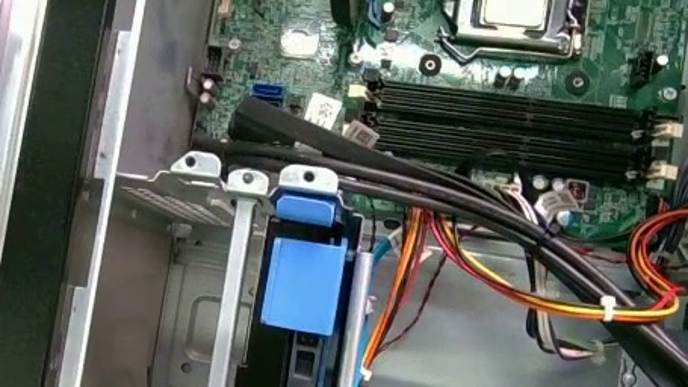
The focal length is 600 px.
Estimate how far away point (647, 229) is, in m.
0.271
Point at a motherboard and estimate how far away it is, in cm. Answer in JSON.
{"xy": [501, 30], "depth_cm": 30.6}
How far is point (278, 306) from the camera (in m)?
0.175
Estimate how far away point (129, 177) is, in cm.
18.2
